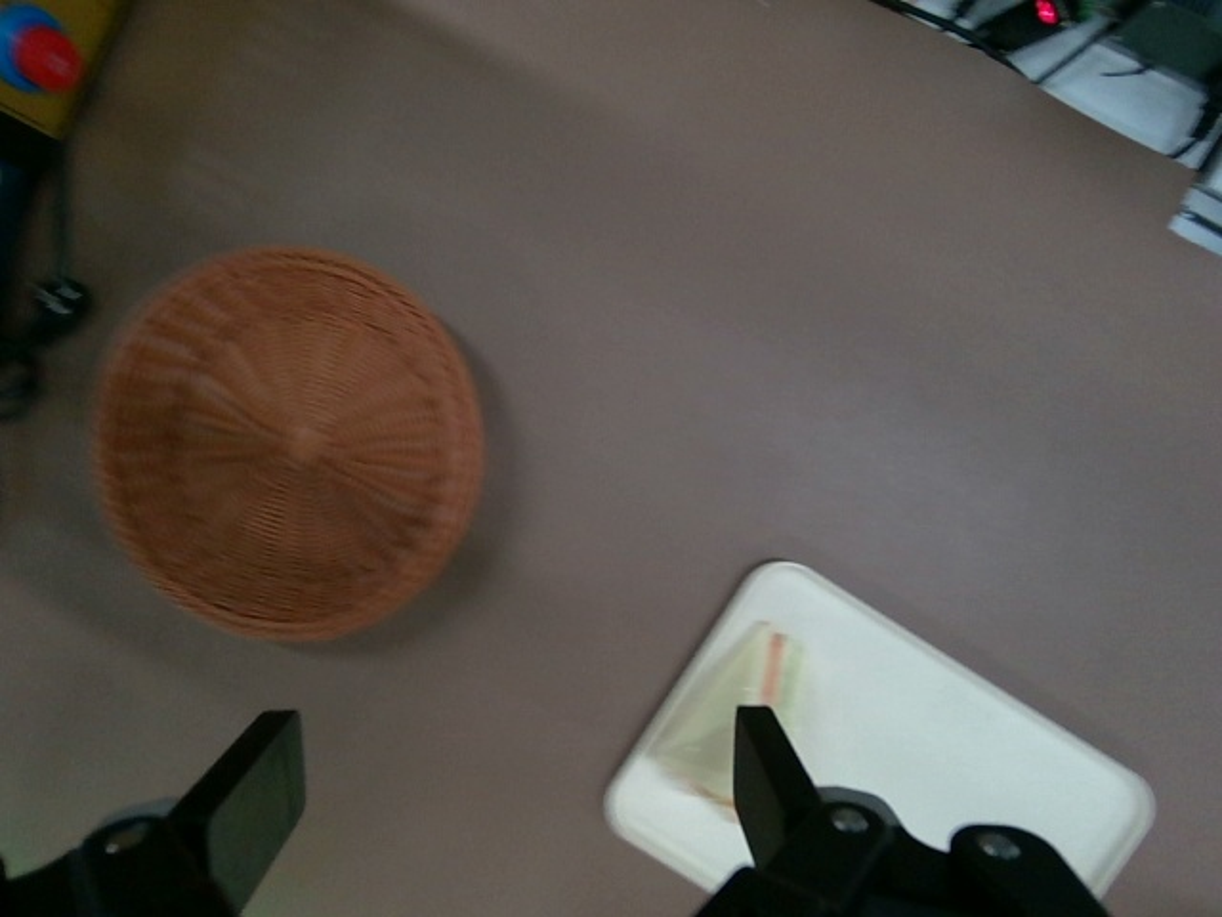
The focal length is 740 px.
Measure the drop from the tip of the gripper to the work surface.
0.437 metres
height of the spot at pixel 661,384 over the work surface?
0.000 metres
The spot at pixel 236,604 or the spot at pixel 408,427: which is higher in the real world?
the spot at pixel 236,604
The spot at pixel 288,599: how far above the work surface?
0.036 metres
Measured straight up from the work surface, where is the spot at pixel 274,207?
0.000 metres
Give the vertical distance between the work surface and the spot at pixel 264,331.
0.015 metres
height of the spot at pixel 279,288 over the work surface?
0.035 metres
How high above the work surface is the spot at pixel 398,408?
0.016 metres
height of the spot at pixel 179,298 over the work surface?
0.054 metres
